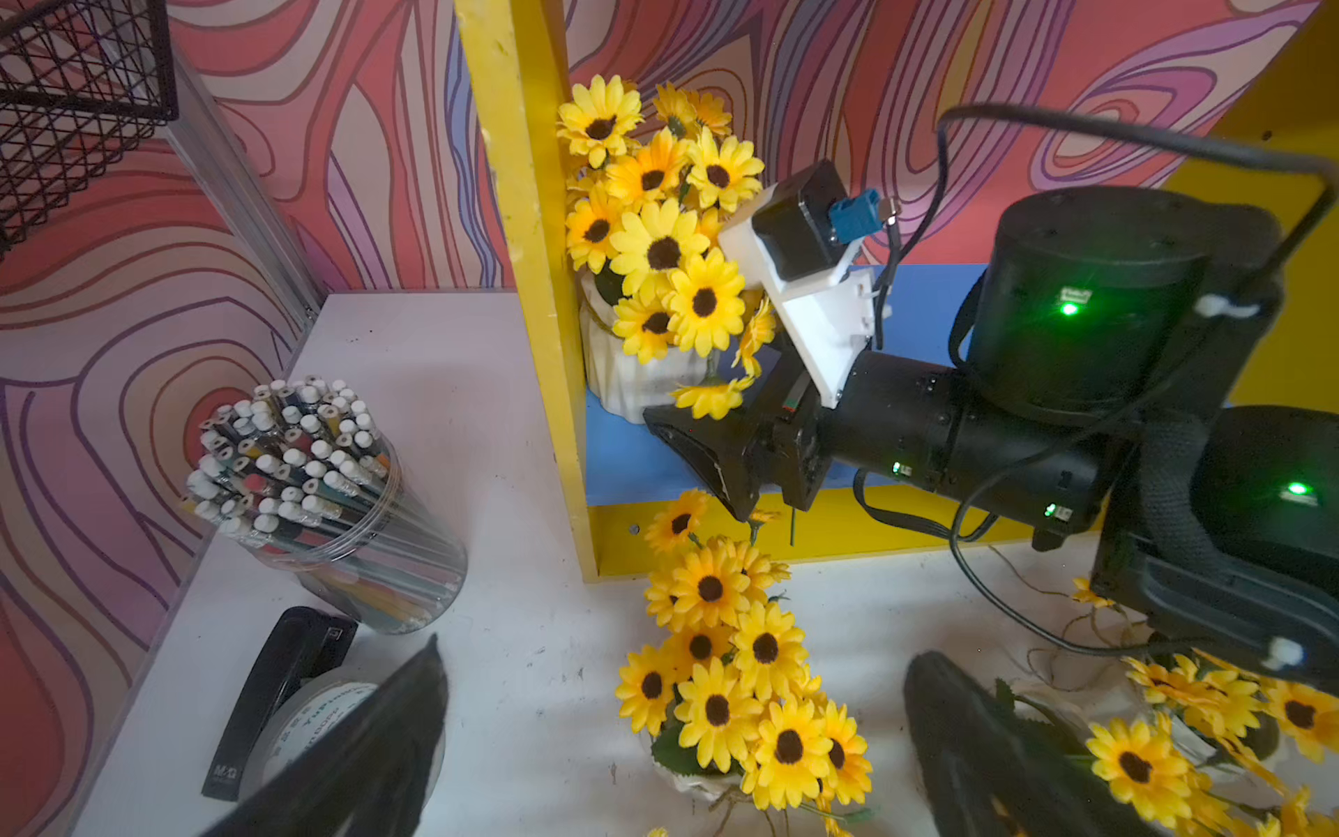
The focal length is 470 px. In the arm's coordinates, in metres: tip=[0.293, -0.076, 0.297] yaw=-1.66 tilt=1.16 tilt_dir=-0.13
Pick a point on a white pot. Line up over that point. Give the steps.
White pot: at (630, 388)
Where the gripper would land: (630, 782)
Error right in the image ≈ -0.015 m
Error up in the image ≈ 0.168 m
Image right, in the arm's axes = (cos(yaw), sin(yaw)) = (cos(-1.66), sin(-1.66)) = (-0.089, -0.996)
Image up, in the arm's axes = (-sin(yaw), cos(yaw)) = (0.996, -0.089)
Move = error right * image right + error up * image up = -0.015 * (-0.089, -0.996) + 0.168 * (0.996, -0.089) = (0.169, 0.000) m
New position = tip + move = (0.293, -0.076) + (0.169, 0.000) = (0.462, -0.076) m
Distance to move = sqrt(0.169^2 + 0.000^2) = 0.169 m
Already lined up (within 0.02 m)? 0.169 >= 0.02, so no
